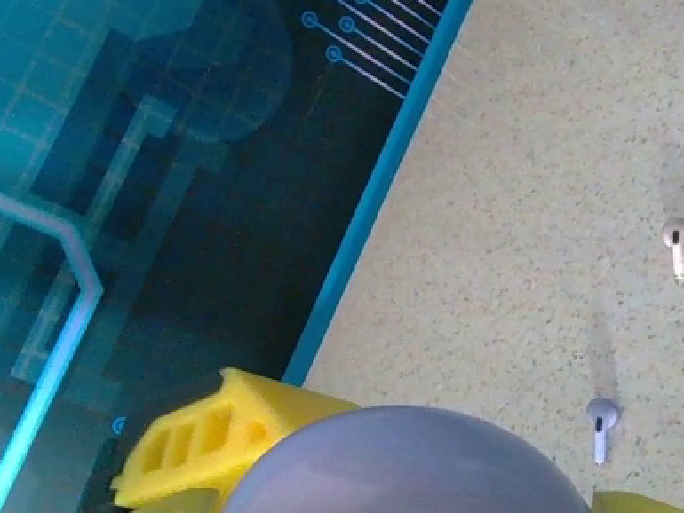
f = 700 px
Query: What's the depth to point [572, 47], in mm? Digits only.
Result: 527
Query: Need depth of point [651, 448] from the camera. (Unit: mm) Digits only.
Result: 316
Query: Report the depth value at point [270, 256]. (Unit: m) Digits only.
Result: 0.762
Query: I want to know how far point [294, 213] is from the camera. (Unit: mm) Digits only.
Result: 769
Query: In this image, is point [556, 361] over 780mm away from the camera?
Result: No.
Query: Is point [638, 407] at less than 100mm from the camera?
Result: No.
